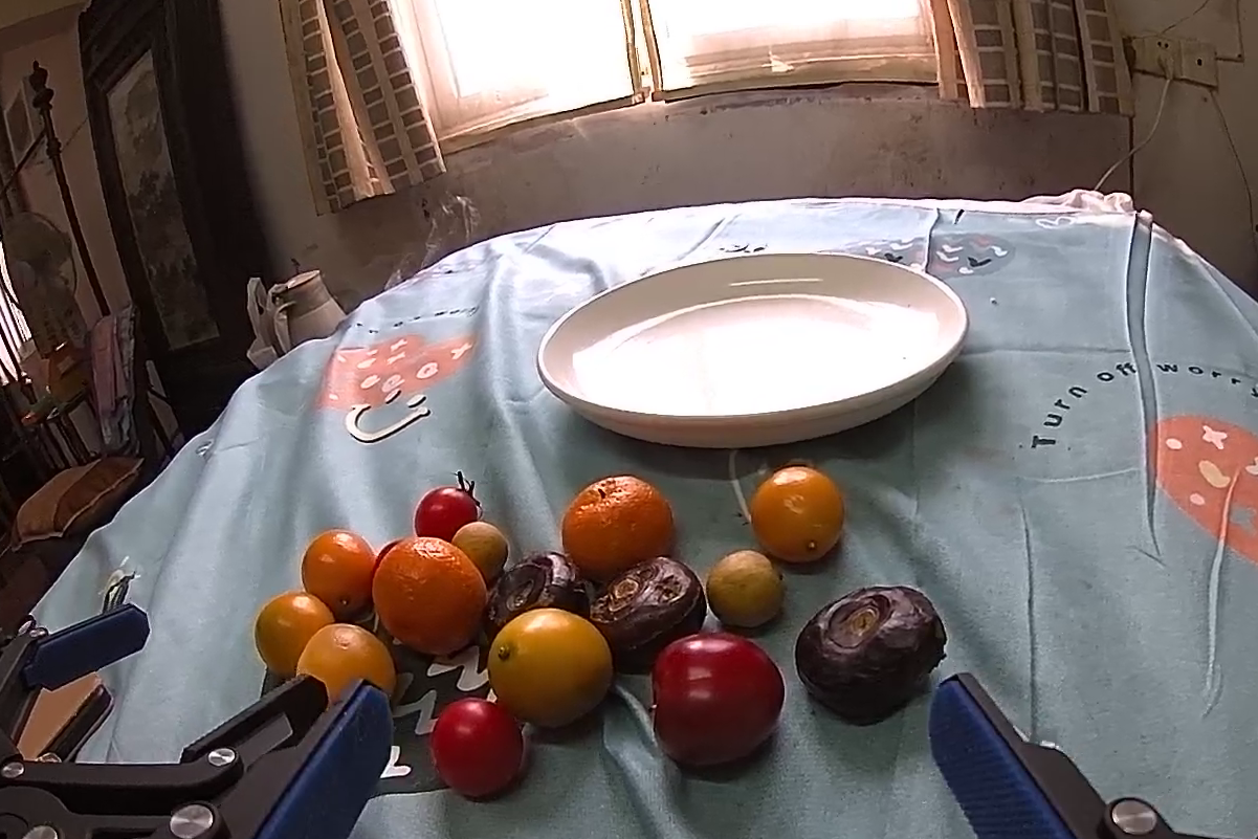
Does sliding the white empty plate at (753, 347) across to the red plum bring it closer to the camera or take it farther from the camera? closer
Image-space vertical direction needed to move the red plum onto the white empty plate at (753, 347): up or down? up
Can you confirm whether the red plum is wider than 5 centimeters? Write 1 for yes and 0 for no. 0
